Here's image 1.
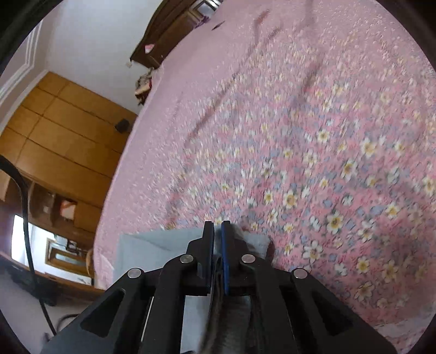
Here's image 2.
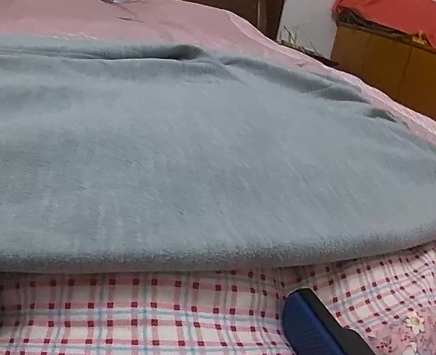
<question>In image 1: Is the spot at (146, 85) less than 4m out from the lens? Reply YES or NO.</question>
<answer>YES</answer>
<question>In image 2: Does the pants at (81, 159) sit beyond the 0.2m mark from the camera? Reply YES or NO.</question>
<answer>NO</answer>
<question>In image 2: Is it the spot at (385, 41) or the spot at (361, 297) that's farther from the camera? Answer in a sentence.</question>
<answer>Between the spot at (385, 41) and the spot at (361, 297), the more distant from the lens is the spot at (385, 41).</answer>
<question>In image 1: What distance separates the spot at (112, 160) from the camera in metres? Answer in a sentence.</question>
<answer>Looking through the camera, the spot at (112, 160) is about 2.18m away.</answer>
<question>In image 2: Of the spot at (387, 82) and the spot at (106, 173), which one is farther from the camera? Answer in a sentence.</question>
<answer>Comparing how far the spot at (106, 173) and the spot at (387, 82) are from the camera, the farther is the spot at (387, 82).</answer>
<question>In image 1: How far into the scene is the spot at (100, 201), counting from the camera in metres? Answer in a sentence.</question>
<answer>The distance between the lens and the spot at (100, 201) is 1.94m.</answer>
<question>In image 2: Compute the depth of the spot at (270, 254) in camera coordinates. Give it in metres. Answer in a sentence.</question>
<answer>The camera sees the spot at (270, 254) at a depth of 0.12m.</answer>
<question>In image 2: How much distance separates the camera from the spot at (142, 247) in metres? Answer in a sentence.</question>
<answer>The photo places the spot at (142, 247) at a depth of 0.10m.</answer>
